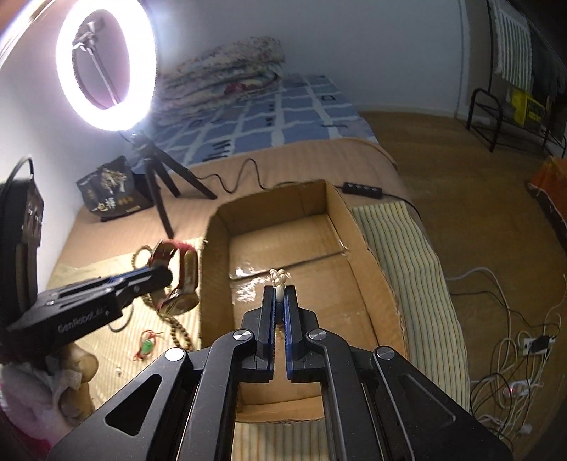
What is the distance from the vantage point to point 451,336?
7.06 inches

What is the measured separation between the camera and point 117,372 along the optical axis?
0.711 ft

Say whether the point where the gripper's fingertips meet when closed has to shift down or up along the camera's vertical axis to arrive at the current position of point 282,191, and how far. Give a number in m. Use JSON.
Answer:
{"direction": "up", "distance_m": 0.097}

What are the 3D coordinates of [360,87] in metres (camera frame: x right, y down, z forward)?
(0.574, -1.039, 1.193)

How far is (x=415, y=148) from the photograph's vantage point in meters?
0.952

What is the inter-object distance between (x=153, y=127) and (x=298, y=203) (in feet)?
3.712

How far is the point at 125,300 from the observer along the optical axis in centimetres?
11.0

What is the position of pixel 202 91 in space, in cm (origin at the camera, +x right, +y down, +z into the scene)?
(-37.4, -70.9, 85.3)

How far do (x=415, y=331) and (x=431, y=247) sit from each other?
0.128 meters

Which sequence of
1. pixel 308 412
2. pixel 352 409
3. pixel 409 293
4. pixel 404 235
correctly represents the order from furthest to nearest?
1. pixel 404 235
2. pixel 409 293
3. pixel 308 412
4. pixel 352 409

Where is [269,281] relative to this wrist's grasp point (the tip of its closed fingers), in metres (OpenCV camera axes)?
(-0.013, 0.021, 0.142)

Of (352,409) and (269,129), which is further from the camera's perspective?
(269,129)

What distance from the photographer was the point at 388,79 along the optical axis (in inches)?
43.44

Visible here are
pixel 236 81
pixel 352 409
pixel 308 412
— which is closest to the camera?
pixel 352 409

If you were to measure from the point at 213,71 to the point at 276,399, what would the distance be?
3.770 feet

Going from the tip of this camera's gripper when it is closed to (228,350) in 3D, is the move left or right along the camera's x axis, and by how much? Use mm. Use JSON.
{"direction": "left", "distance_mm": 18}

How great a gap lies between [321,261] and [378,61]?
1546mm

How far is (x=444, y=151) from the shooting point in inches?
35.60

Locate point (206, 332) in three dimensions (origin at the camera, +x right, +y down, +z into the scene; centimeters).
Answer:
(-7.1, 9.6, 19.4)

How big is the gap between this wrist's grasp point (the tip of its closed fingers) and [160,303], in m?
0.090

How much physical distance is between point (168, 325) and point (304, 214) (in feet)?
0.841

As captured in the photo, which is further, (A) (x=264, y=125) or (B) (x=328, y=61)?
(B) (x=328, y=61)

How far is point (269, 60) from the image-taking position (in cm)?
74.5

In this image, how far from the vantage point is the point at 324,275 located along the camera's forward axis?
26.1cm

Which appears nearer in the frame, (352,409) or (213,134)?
(352,409)

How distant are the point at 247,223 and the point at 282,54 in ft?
3.003

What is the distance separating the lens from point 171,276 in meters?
0.167
